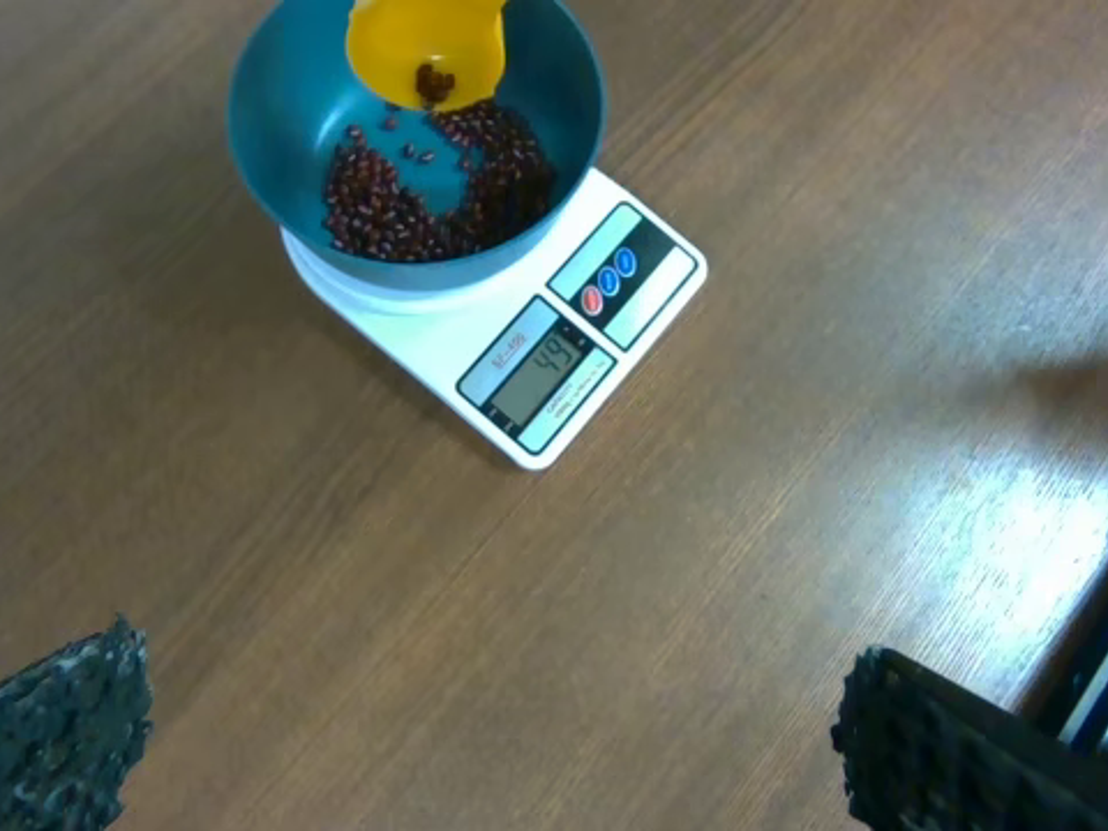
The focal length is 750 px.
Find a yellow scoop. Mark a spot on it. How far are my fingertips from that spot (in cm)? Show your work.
Where the fingertips would meet: at (499, 683), depth ≈ 9.5 cm
Yellow scoop: at (405, 33), depth ≈ 30.1 cm
Ahead = object depth − fingertip depth = 30.1 − 9.5 = 20.6 cm
Right of the fingertips ≈ -4.0 cm
Down from the fingertips ≈ -18.9 cm
Distance = √(ahead² + right² + down²) = √(20.6² + (-4.0)² + (-18.9)²) = 28.2 cm
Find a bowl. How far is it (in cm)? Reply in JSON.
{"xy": [298, 95], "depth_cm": 37.6}
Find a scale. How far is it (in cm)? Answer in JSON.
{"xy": [522, 345], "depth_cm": 39.1}
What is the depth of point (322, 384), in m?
0.406
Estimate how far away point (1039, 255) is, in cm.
43.0
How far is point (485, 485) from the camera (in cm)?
39.2
